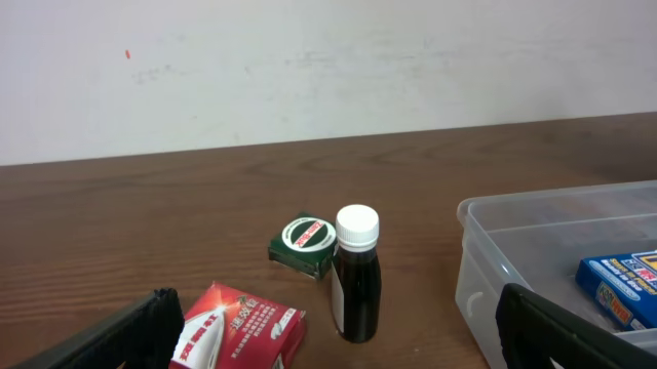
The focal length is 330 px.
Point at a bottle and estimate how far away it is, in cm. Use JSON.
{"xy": [356, 271], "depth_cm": 23.5}
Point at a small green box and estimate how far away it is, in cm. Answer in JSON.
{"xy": [302, 246], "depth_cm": 33.5}
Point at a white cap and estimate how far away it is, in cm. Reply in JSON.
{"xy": [356, 221], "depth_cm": 22.5}
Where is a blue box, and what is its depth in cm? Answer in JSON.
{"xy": [617, 277], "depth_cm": 27.0}
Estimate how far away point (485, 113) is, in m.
0.634
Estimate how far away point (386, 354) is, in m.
0.261
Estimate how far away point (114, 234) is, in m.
0.401
